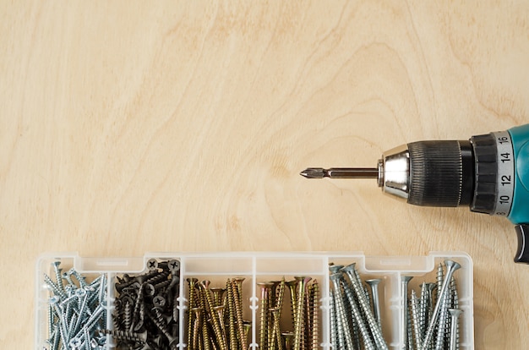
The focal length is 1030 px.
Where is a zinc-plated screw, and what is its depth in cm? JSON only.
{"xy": [375, 298], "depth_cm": 69.0}
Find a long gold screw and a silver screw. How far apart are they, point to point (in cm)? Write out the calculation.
Long gold screw: pixel (292, 298), depth ≈ 68.8 cm
Silver screw: pixel (333, 320), depth ≈ 68.0 cm
Offset in the image plane ≈ 3.0 cm
Depth offset = 68.8 - 68.0 = 0.8 cm
Total distance = √(offset in the image plane² + depth offset²) = √(3.0² + 0.8²) = 3.1 cm
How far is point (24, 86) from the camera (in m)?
0.727
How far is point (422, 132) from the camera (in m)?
0.716
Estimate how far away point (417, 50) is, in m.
0.723
